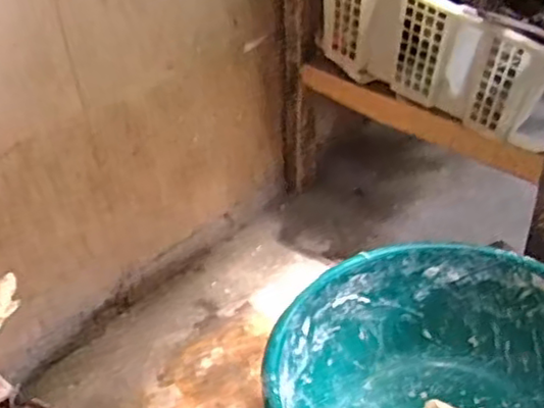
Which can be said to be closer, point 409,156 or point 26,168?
point 26,168

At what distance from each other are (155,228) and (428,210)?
0.51m

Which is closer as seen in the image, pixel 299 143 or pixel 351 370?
pixel 351 370

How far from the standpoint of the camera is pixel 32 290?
0.98 m

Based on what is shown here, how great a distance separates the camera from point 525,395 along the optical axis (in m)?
0.90

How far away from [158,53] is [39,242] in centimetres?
29.4

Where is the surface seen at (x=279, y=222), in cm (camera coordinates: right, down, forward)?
(1.6, 3.7, 125.3)

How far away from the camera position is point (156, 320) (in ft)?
3.52

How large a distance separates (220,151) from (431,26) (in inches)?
15.68

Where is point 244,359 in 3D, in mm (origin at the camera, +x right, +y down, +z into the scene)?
(-39, 231, 1005)

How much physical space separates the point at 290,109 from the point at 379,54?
0.26m

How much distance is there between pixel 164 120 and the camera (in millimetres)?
1018

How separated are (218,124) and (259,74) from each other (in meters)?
0.11

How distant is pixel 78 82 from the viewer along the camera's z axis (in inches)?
35.44

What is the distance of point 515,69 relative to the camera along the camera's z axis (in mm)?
849

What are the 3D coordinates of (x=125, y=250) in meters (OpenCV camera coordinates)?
(-0.214, 0.073, 1.058)

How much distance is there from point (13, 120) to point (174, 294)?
38.8 cm

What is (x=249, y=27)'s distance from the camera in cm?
108.1

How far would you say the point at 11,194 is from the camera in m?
0.87

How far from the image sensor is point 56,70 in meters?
0.87
